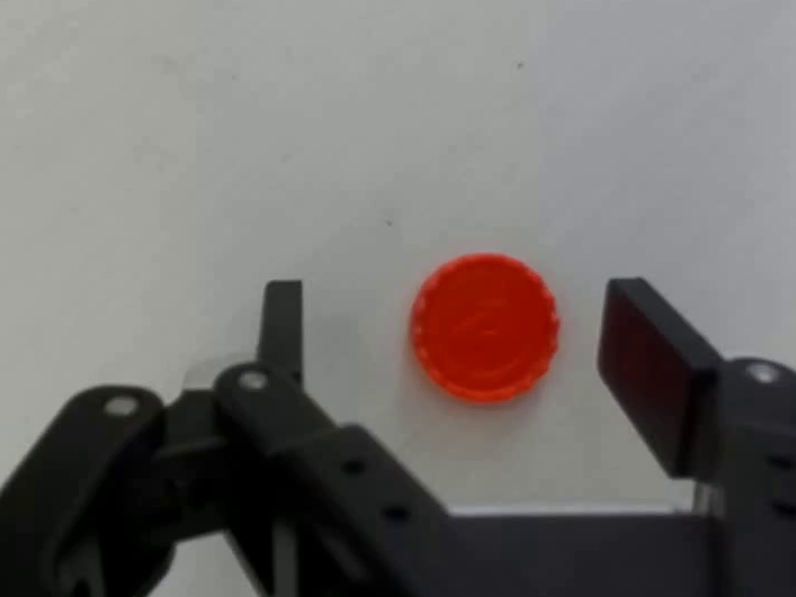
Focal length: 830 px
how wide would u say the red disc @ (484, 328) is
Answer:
3.3 centimeters
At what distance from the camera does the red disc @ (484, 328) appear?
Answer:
17.8 centimeters
